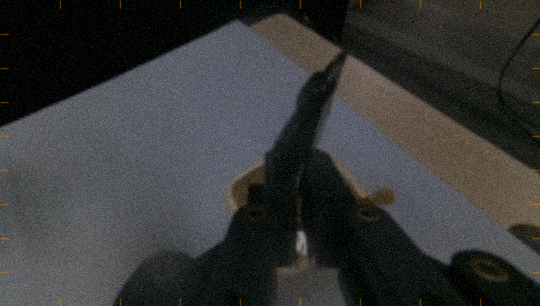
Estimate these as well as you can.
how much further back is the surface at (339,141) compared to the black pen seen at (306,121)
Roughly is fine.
about 10 inches
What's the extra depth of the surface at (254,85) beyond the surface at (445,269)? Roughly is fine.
about 14 inches
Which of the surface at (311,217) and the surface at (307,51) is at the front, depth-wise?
the surface at (311,217)
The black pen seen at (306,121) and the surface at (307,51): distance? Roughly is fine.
about 17 inches
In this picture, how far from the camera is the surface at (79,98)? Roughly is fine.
about 18 inches
